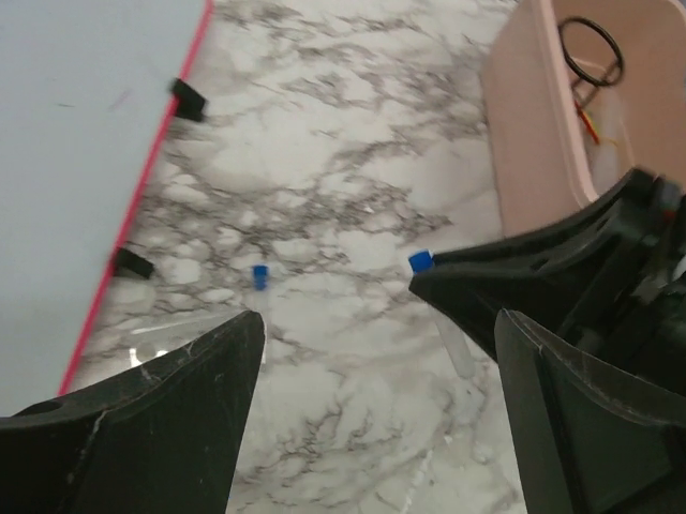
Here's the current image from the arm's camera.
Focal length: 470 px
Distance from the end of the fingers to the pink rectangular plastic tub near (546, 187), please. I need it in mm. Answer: It's 310 mm.
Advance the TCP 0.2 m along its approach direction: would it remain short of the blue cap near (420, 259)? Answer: no
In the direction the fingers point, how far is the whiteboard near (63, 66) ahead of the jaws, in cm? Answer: 21.1 cm or so.
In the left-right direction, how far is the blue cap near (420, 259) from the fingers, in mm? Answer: It comes to 17 mm to the right.
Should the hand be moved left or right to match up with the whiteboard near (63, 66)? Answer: The answer is left.
